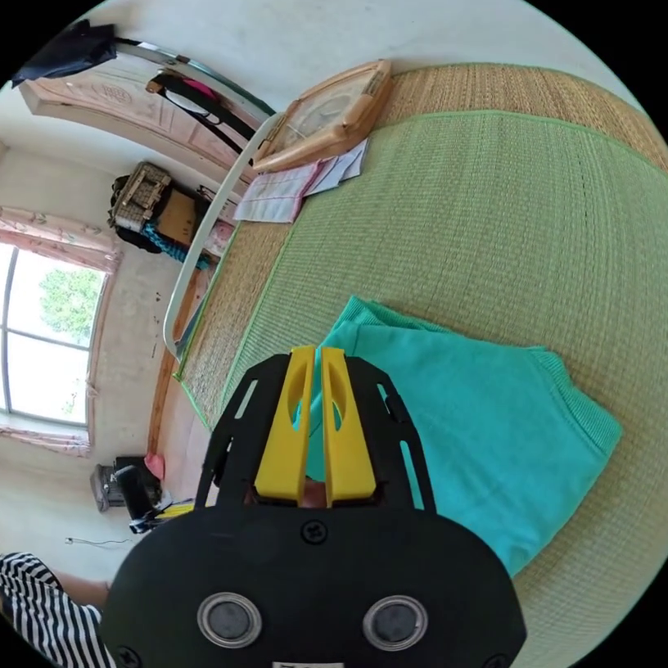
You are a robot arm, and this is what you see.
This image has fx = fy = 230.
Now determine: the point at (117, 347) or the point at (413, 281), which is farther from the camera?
Farther: the point at (117, 347)
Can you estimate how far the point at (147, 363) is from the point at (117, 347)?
The distance is about 0.44 m.
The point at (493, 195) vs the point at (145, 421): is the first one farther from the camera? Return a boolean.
false
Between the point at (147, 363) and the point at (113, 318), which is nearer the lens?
I'd say the point at (113, 318).
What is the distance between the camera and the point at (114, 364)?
About 1.97 m.
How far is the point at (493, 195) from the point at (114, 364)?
About 3.38 m, straight-line.
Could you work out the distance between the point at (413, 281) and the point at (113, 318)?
It's about 3.04 m.
